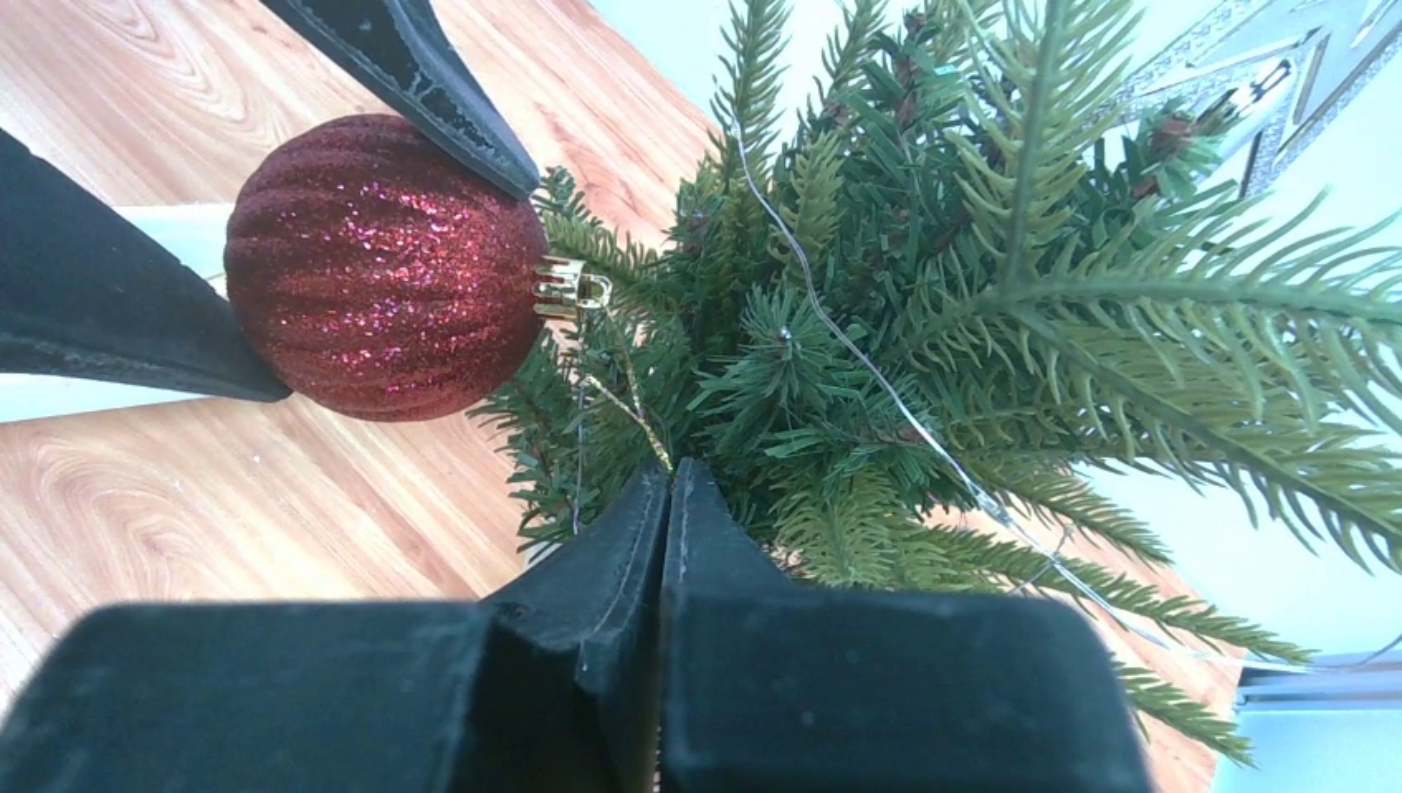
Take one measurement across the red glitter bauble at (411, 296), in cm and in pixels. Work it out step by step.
Actual size ≈ 5.5 cm
Edges: (244, 185), (518, 367)
Size in the image = √((518 − 244)² + (367 − 185)²) = 329 px
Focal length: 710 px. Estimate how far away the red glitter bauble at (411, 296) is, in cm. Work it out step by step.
Depth = focal length × actual size ÷ size in the image = 710 × 5.5 ÷ 329 = 11.9 cm
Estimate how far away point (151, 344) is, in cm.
10.9
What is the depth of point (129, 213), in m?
0.384
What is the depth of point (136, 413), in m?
0.401
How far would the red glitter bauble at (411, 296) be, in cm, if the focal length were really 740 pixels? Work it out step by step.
Depth = focal length × actual size ÷ size in the image = 740 × 5.5 ÷ 329 = 12.4 cm
